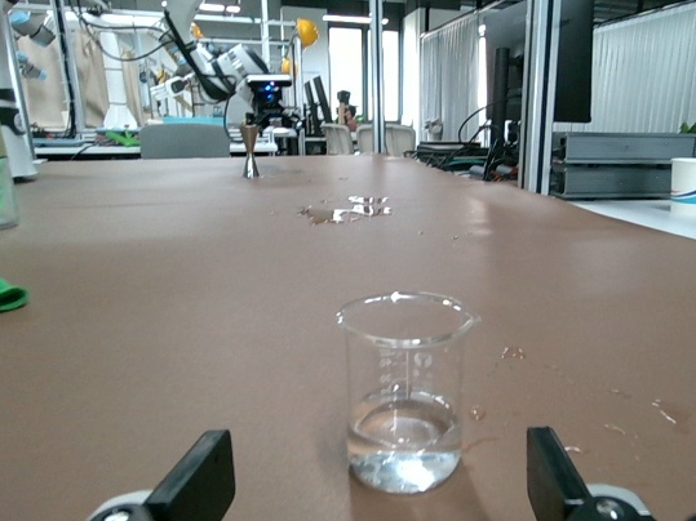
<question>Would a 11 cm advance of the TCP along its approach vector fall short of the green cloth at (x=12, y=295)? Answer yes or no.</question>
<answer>yes</answer>
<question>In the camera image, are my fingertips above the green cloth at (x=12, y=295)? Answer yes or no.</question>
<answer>no</answer>
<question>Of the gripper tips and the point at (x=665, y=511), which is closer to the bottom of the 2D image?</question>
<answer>the point at (x=665, y=511)</answer>
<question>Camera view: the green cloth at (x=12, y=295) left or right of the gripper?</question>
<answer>left</answer>
